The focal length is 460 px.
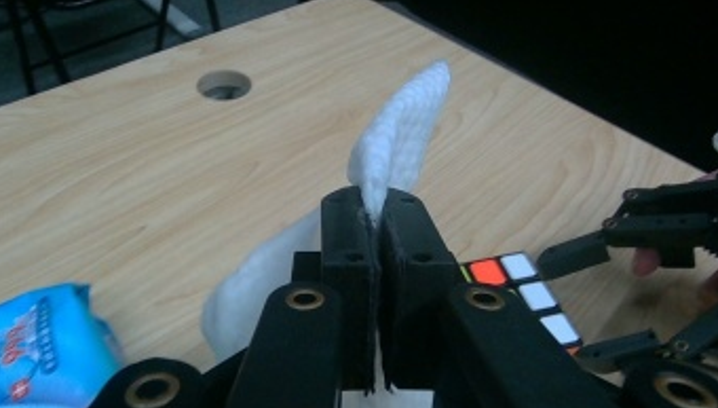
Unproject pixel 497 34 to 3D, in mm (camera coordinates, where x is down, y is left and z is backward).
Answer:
(-312, -254, -872)

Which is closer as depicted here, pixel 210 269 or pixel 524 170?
pixel 210 269

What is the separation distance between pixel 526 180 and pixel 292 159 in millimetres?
189

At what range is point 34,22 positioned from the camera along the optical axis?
0.882 m

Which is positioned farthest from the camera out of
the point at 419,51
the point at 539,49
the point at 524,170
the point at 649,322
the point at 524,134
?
the point at 539,49

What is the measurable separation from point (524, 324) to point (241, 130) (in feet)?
1.130

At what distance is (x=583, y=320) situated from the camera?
0.973 ft

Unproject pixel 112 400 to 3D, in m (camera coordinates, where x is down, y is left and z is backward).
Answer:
(0.023, 0.029, -0.052)

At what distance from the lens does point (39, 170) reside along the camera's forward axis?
1.051 feet

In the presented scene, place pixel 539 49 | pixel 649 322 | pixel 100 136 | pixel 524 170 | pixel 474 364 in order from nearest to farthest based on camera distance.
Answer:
1. pixel 474 364
2. pixel 649 322
3. pixel 100 136
4. pixel 524 170
5. pixel 539 49

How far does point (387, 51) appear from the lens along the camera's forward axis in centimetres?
49.2

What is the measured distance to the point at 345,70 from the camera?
1.501ft

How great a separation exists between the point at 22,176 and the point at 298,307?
34.2 cm

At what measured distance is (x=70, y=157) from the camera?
1.093ft

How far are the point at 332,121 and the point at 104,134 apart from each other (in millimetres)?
188

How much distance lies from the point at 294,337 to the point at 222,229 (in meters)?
0.258

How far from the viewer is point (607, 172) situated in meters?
0.401

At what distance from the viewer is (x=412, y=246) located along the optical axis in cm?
8.3

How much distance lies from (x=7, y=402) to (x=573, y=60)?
2.781 ft

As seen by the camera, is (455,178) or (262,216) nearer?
(262,216)

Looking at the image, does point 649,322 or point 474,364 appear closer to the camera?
point 474,364

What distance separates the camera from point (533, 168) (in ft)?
1.288

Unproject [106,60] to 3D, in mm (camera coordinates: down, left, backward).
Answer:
(-442, 777, -1358)
